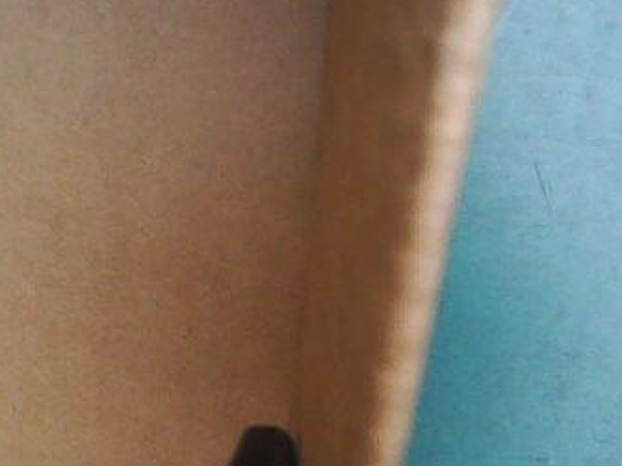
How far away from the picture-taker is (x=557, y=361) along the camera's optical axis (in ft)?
0.713

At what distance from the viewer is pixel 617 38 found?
0.211m

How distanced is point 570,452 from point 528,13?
103mm

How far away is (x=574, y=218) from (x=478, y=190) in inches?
0.91

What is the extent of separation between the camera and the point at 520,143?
21.5 cm

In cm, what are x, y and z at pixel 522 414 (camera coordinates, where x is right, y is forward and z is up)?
(5.0, 21.9, -4.3)

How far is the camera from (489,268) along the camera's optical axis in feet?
0.712

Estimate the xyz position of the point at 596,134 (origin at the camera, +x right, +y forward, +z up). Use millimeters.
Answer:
(66, 213, 23)

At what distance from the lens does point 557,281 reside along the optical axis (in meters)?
0.216

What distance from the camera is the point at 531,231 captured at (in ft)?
0.708

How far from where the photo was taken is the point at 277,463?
10.6cm

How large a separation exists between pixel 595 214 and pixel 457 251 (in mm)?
32

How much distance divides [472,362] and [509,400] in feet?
0.041

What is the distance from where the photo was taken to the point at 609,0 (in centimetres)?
21.1

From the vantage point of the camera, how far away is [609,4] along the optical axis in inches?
8.30

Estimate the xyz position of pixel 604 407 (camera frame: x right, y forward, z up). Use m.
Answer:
(0.069, 0.217, -0.041)
